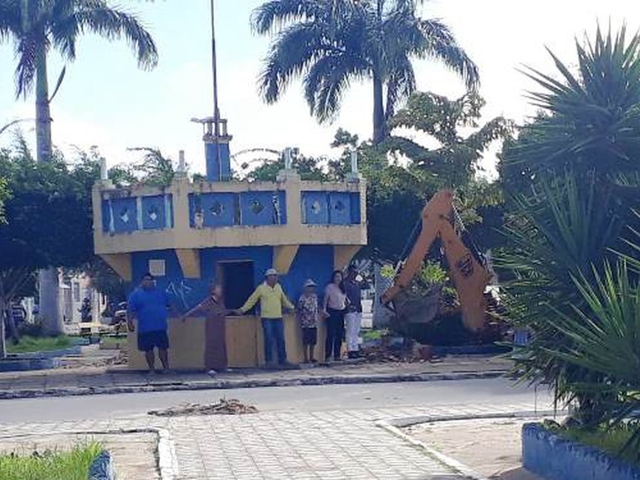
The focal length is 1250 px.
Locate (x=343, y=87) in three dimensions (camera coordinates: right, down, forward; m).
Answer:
(0.72, -4.64, 38.18)

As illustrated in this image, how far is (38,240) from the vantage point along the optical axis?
27431 mm

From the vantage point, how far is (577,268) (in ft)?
30.8

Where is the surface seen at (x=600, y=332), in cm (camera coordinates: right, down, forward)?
(175, 58, 780)

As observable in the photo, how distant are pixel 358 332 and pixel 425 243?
2.16m

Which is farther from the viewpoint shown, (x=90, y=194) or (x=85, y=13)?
(x=85, y=13)

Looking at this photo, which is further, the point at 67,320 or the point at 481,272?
the point at 67,320

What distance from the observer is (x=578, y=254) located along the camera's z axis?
31.1ft

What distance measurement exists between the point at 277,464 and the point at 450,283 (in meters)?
15.3

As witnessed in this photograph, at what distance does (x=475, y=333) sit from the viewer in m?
24.8

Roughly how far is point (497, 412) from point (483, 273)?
988 centimetres

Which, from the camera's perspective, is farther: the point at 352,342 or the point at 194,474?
the point at 352,342

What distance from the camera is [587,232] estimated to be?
31.2 ft

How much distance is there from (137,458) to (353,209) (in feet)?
41.8

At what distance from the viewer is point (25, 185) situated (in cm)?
2775

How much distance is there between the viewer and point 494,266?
11.9m

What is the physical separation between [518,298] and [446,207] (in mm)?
14454

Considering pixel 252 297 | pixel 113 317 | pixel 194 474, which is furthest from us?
pixel 113 317

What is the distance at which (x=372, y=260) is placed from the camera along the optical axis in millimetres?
35262

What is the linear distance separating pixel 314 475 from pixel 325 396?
24.7ft

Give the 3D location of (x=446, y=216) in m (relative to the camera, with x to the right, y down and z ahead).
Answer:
(2.47, -0.45, 24.40)

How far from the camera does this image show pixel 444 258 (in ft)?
83.4

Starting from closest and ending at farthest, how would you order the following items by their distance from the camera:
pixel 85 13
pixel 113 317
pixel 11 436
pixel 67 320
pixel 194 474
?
pixel 194 474
pixel 11 436
pixel 85 13
pixel 113 317
pixel 67 320
